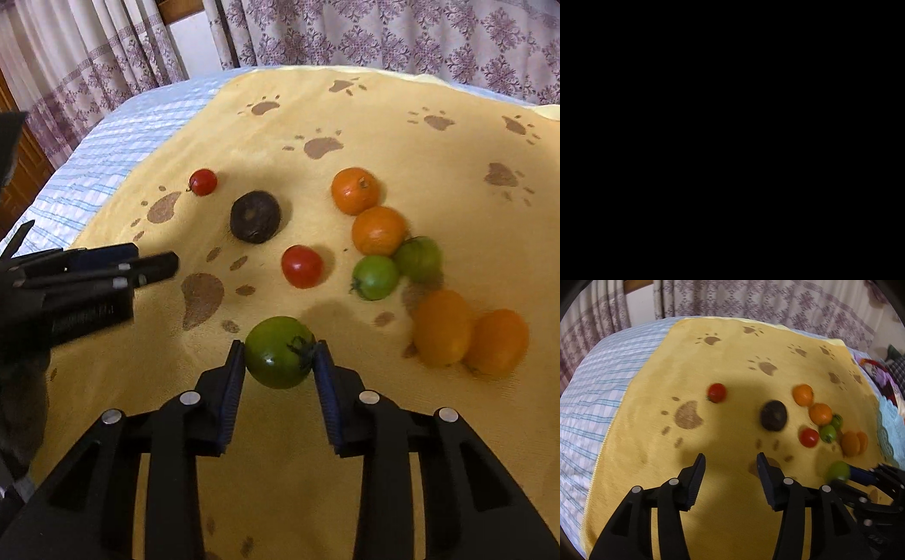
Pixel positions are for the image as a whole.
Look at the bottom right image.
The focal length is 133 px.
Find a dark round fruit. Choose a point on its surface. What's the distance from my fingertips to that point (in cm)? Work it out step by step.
Where the fingertips would meet: pixel (730, 456), depth ≈ 13.1 cm
Dark round fruit: pixel (773, 415), depth ≈ 15.5 cm
Forward = object depth - fingertip depth = 15.5 - 13.1 = 2.4 cm
Right of the fingertips ≈ 5.2 cm
Down from the fingertips ≈ -4.3 cm
Distance = sqrt(forward^2 + right^2 + down^2) = sqrt(2.4^2 + 5.2^2 + (-4.3)^2) = 7.2 cm
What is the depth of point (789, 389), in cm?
21.0
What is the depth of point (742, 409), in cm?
17.8
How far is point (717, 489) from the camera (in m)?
0.127
